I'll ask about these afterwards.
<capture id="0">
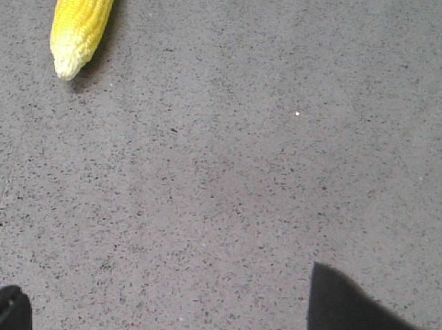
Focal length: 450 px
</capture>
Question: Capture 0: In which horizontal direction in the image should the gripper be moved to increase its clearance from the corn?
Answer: Right.

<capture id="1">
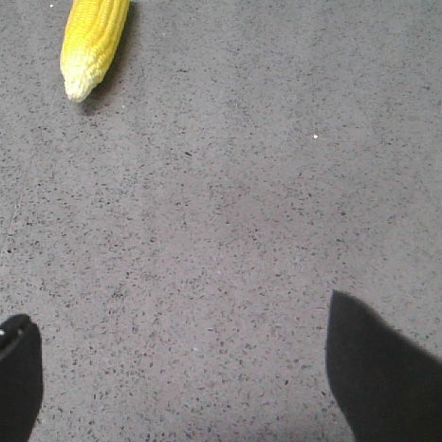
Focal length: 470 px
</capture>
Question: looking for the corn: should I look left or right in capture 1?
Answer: Left.

